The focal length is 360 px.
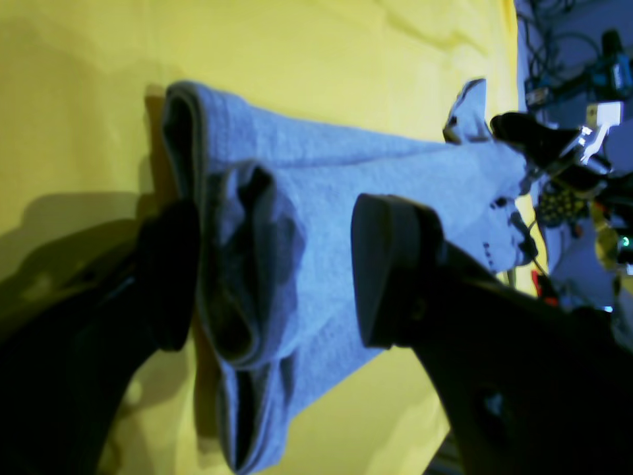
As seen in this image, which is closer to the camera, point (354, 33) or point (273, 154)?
point (273, 154)

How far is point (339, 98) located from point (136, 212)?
0.16 m

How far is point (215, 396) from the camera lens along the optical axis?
0.15m

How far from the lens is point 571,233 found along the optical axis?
1.73 m

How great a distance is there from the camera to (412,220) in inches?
3.28

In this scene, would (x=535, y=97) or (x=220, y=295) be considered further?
(x=535, y=97)

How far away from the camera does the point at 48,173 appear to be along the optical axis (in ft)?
0.36

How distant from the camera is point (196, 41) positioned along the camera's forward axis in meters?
0.16

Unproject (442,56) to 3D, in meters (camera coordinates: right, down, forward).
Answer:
(0.143, -0.207, 0.426)

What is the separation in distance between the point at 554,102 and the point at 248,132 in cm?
111.6

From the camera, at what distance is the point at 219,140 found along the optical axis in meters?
0.13

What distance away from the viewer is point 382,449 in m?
0.26

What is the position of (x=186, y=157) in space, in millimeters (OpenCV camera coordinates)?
(-50, -31, 134)

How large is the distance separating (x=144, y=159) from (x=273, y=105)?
0.09 m

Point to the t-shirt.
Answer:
[330,198]

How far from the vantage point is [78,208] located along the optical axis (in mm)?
115

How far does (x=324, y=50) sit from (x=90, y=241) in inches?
7.39

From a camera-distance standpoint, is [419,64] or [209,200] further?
[419,64]
